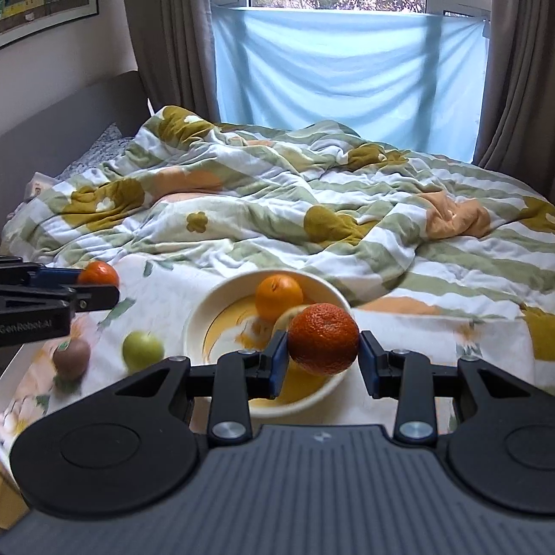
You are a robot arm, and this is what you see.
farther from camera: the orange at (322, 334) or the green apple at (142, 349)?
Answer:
The green apple
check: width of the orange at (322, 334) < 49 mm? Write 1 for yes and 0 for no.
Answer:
1
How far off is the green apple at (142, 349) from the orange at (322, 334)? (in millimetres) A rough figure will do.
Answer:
274 mm
